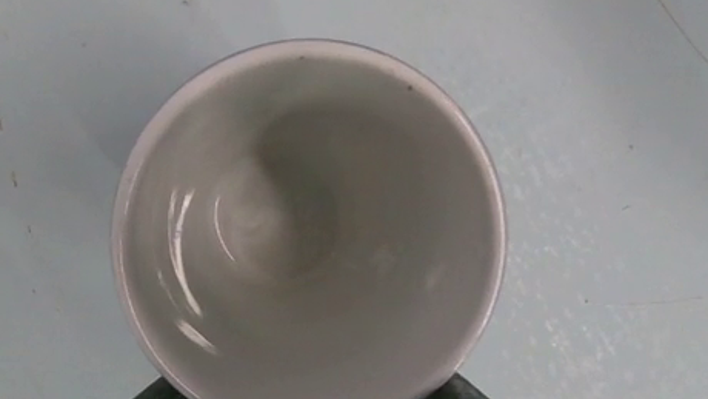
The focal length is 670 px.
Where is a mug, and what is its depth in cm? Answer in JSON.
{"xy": [307, 236], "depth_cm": 14.2}
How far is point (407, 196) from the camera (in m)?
0.125
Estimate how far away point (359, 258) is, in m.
0.136
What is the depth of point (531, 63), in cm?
20.2
